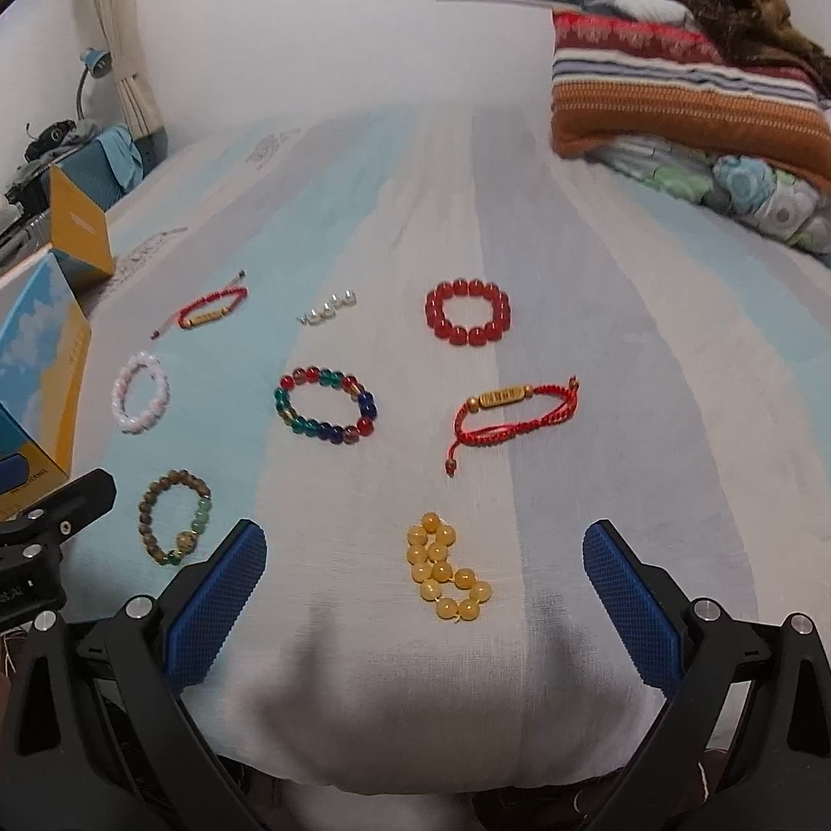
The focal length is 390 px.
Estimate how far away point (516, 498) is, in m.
0.204
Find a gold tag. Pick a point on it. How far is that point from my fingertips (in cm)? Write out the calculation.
Where the fingertips would meet: pixel (431, 525), depth ≈ 12.9 cm
Gold tag: pixel (515, 394), depth ≈ 24.1 cm
Ahead = object depth - fingertip depth = 24.1 - 12.9 = 11.2 cm
Right of the fingertips ≈ 5.3 cm
Down from the fingertips ≈ -5.1 cm
Straight-line distance = √(ahead² + right² + down²) = √(11.2² + 5.3² + (-5.1)²) = 13.4 cm
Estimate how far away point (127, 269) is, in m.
0.445
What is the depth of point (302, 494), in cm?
20.9
